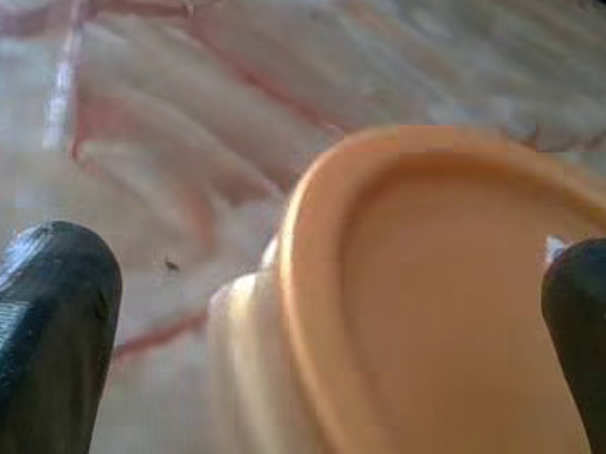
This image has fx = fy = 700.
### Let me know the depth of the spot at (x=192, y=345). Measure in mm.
165

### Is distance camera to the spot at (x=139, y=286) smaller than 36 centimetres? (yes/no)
Yes.

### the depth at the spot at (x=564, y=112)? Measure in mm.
382

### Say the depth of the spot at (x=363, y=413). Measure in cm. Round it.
9

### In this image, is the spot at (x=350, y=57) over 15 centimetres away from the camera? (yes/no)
Yes.

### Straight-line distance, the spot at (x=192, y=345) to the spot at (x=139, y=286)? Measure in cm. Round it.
2

